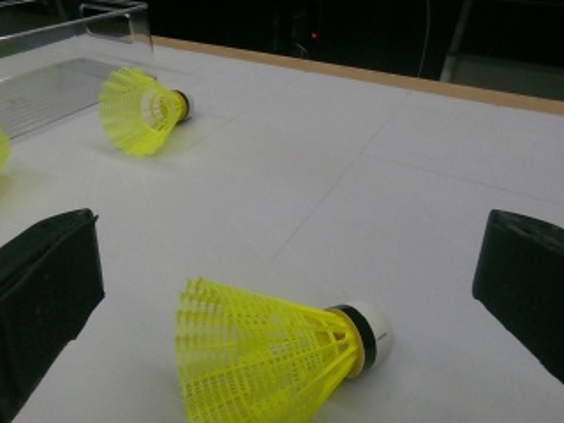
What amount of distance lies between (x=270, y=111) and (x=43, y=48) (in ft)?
0.633

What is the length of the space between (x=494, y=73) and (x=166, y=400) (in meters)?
1.538

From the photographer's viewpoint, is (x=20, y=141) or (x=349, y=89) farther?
(x=349, y=89)

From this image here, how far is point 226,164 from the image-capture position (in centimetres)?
27.9

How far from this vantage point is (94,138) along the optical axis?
1.003ft

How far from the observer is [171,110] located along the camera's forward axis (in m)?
0.289

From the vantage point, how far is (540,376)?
6.38 inches

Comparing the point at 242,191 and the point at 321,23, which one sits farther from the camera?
the point at 321,23

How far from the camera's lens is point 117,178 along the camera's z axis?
262mm

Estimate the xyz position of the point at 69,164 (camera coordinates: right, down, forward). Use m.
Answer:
(-0.158, -0.035, 0.274)

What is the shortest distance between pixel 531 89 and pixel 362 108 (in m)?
1.265

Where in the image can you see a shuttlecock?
(270, 353)

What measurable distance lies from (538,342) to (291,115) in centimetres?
29.3

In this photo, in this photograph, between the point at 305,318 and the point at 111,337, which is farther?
the point at 111,337

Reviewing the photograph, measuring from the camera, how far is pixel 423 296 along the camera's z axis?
0.191 m

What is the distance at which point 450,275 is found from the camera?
0.203 m

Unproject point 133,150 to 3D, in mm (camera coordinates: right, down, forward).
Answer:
(-112, -46, 280)

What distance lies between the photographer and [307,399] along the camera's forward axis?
116 millimetres
